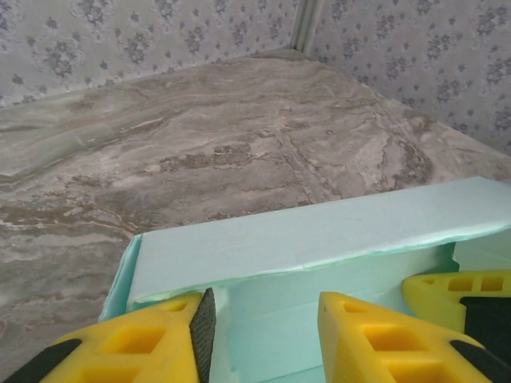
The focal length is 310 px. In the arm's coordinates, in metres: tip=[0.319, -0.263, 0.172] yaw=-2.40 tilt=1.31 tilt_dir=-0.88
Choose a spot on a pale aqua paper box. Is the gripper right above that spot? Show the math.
Pale aqua paper box: pixel (267, 263)
Going straight down, the gripper lands at: (263, 309)
Offset right in the picture ~ -0.001 m
Offset up in the picture ~ 0.008 m
Picture right, in the arm's axes = (cos(yaw), sin(yaw)) = (cos(-2.40), sin(-2.40)) = (-0.737, -0.675)
Picture up, in the arm's axes = (-sin(yaw), cos(yaw)) = (0.675, -0.737)
Move = offset right * picture right + offset up * picture up = -0.001 * (-0.737, -0.675) + 0.008 * (0.675, -0.737) = (0.006, -0.005) m
New position = tip + move = (0.319, -0.263) + (0.006, -0.005) = (0.325, -0.268) m
Length of the move = sqrt(0.006**2 + (-0.005)**2) = 0.008 m
Lined up (within 0.02 m)? 0.008 < 0.02, so yes
